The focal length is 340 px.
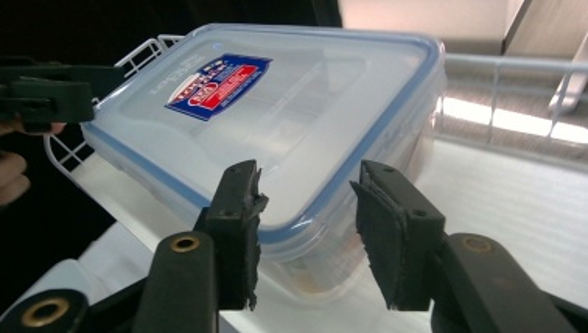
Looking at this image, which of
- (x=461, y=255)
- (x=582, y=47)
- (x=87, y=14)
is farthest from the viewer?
(x=582, y=47)

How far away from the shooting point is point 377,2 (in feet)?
5.089

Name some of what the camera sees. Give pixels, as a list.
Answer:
- container (285,115)

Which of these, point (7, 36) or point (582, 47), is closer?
point (7, 36)

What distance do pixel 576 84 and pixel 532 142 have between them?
1.023ft

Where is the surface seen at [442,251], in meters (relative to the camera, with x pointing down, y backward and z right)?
(0.018, -0.074, 0.032)

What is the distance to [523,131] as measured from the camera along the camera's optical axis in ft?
3.770

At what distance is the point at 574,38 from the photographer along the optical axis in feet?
4.574

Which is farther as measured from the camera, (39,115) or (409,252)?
(39,115)

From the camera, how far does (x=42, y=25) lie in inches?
34.47

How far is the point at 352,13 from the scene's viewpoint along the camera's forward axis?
5.397ft

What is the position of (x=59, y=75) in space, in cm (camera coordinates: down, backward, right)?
(-6.9, -24.7, -17.7)

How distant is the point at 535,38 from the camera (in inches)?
57.67

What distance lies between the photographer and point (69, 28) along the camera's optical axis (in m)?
0.934

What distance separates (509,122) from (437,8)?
0.588 m

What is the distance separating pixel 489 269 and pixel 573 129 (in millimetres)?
1368

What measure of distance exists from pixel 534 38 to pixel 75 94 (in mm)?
1776

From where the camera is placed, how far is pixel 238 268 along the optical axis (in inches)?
2.89
